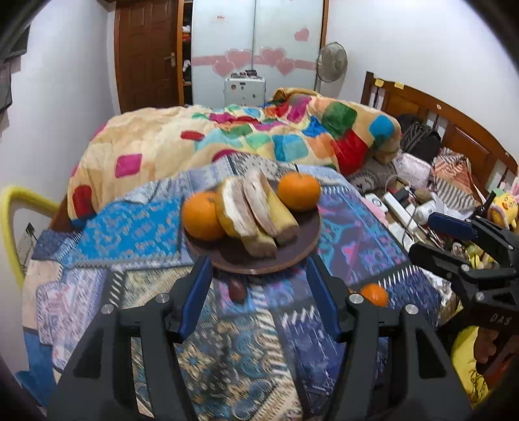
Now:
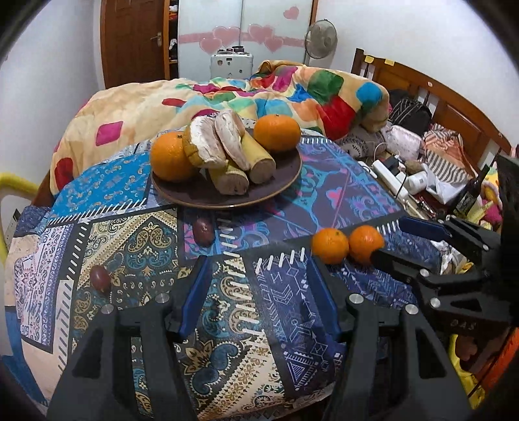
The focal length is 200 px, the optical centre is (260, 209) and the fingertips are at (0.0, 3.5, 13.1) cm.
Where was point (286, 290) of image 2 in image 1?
[307, 340]
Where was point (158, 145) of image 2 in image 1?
[191, 207]
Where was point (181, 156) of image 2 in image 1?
[214, 222]
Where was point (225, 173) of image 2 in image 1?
[256, 240]
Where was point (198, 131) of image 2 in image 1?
[230, 201]
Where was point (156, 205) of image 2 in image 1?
[191, 262]
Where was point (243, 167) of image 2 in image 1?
[271, 234]
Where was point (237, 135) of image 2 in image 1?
[265, 202]
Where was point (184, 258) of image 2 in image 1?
[221, 313]
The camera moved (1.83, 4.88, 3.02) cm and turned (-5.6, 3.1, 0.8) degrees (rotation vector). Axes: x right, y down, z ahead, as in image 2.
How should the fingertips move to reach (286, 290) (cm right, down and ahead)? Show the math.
In image 1: (307, 340)
Lens distortion: too large to triangulate
Depth by eye ≈ 14.7 cm
Right of the camera ≈ 2.1 cm
Down from the camera ≈ 6.4 cm
Offset = (right, down, depth) − fingertips = (2.1, 6.4, 14.7) − (0.0, 3.5, 13.1) = (2.1, 2.9, 1.6) cm
Between the fingers? no
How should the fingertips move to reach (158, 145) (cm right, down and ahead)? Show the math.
In image 1: (191, 207)
Lens distortion: too large to triangulate
Depth by eye ≈ 19.2 cm
Right of the camera ≈ -11.2 cm
Down from the camera ≈ -7.0 cm
Offset = (right, down, depth) − fingertips = (-11.2, -7.0, 19.2) − (0.0, 3.5, 13.1) = (-11.2, -10.5, 6.1) cm
Between the fingers? no
